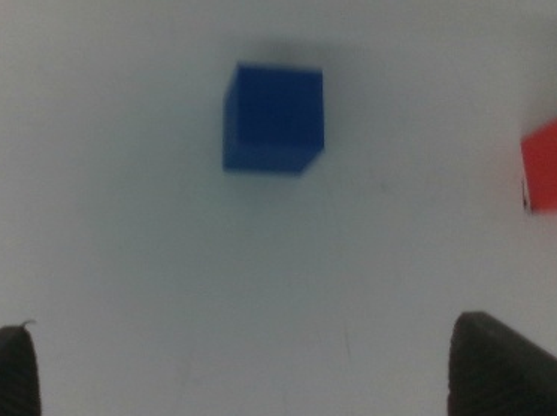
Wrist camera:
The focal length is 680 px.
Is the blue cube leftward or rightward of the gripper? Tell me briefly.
Right, that's it.
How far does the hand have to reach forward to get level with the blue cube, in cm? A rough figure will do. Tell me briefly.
27 cm forward.
